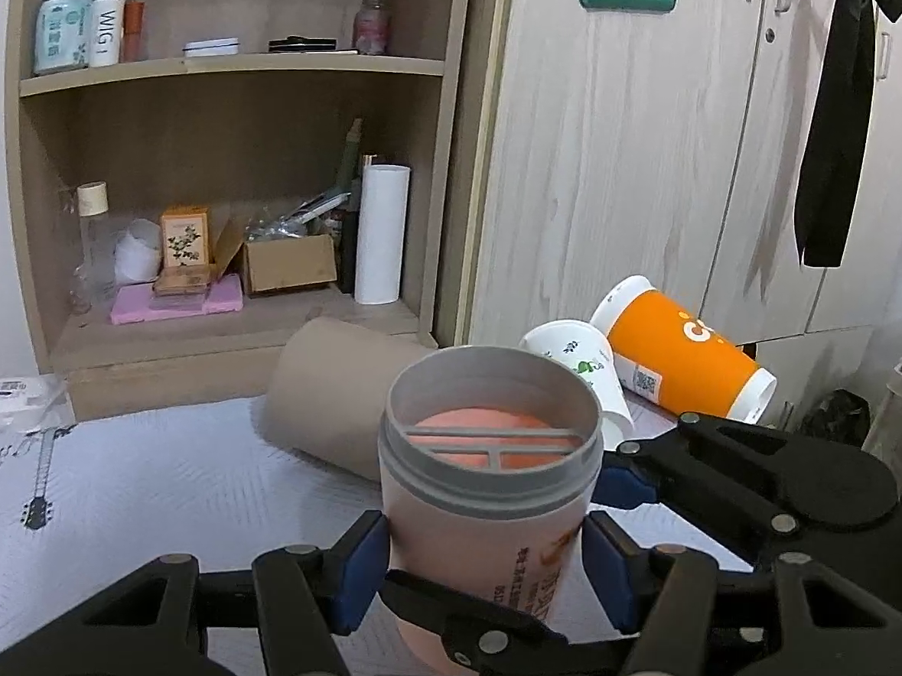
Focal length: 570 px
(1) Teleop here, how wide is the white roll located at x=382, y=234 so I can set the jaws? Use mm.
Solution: 61 millimetres
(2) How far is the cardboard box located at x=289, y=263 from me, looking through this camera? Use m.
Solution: 0.697 metres
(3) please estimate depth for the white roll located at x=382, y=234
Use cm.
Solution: 68.4 centimetres
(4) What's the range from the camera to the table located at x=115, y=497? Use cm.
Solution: 25.4 centimetres
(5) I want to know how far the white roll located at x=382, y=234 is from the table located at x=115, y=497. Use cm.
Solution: 50.1 centimetres
